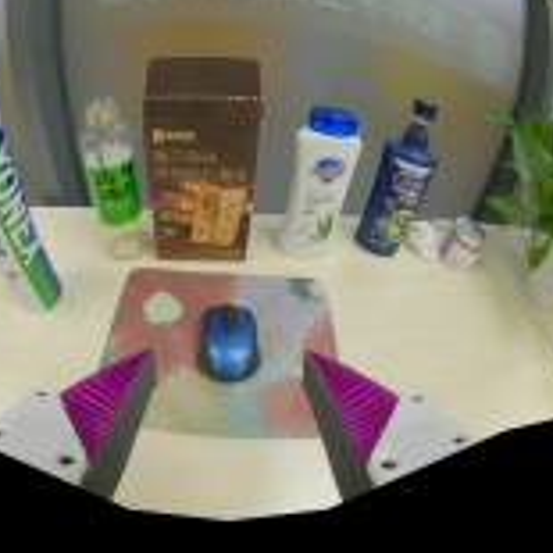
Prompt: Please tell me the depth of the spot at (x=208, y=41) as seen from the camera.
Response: Roughly 36 cm.

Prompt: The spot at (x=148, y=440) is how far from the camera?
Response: About 25 cm from the camera.

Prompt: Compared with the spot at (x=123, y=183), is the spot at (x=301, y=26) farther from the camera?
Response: Yep.

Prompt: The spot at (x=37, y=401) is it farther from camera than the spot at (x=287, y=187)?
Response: Nope.

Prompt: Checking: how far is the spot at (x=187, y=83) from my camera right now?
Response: Depth: 24 cm.

